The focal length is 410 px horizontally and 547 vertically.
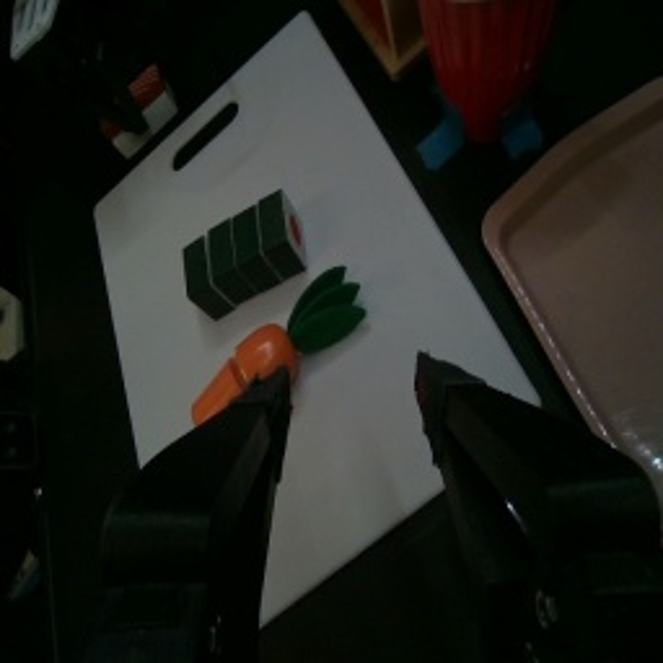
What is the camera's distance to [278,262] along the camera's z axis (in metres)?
0.33

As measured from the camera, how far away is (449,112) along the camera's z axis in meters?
0.35

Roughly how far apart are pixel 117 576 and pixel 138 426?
317 mm

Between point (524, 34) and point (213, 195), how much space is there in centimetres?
29.0

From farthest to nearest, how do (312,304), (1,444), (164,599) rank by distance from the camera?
(1,444), (312,304), (164,599)

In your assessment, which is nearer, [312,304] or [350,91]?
[312,304]

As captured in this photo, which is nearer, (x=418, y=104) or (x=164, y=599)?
(x=164, y=599)

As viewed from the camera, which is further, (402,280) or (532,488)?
(402,280)

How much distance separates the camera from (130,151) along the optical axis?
1.562 feet

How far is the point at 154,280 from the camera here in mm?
402

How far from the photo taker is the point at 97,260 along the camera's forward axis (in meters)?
0.44

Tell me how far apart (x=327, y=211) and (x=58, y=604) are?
0.33m

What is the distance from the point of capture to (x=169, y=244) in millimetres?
410

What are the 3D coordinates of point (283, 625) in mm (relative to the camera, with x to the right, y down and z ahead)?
(-33, 147, 268)

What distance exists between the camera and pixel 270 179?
15.36 inches

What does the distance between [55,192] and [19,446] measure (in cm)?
25.9

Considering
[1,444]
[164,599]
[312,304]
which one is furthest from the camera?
[1,444]

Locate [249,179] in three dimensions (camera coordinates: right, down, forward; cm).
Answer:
(-8.2, -11.0, 39.9)

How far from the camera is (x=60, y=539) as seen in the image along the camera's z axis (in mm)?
348

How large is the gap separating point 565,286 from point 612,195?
2.41 inches

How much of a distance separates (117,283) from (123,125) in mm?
143

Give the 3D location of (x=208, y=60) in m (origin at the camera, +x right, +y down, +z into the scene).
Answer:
(-0.150, -0.242, 0.484)

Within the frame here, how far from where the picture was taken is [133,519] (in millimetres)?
72
